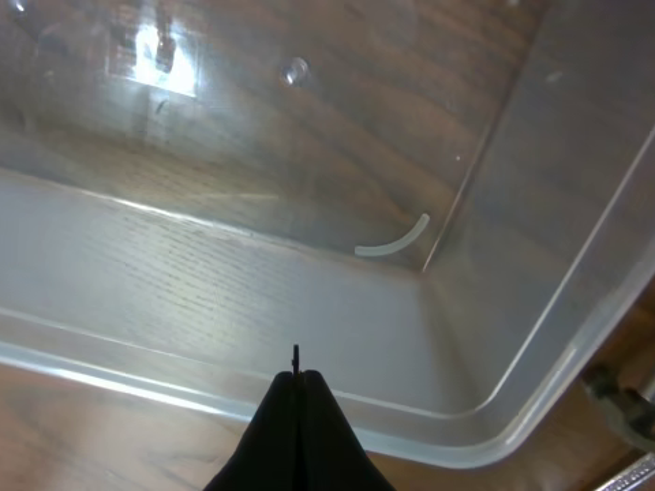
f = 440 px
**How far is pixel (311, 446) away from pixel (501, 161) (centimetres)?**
about 17.3 cm

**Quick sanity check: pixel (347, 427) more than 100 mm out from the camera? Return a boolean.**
false

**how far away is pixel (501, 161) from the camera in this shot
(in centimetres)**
about 20.2 cm

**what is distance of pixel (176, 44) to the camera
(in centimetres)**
about 18.3 cm

